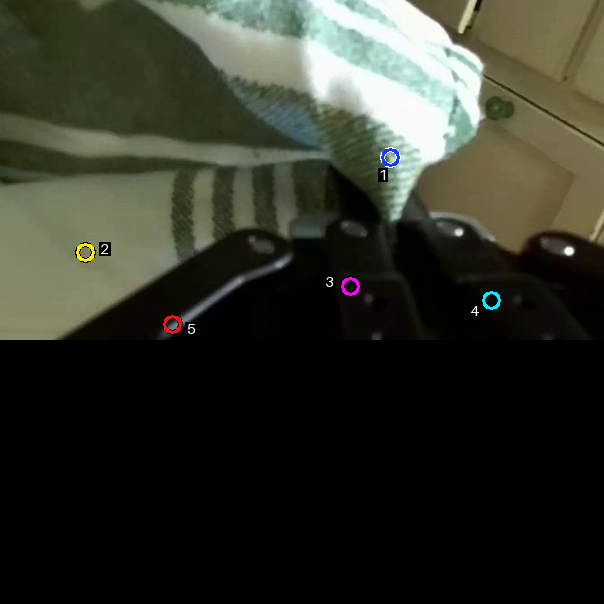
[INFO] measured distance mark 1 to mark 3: 4.3 centimeters.
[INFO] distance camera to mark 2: 15.7 centimeters.
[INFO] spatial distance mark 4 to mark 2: 9.8 centimeters.
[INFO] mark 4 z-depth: 10.2 centimeters.
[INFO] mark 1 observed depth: 14.0 centimeters.
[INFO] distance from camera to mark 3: 10.3 centimeters.
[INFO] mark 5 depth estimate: 9.8 centimeters.
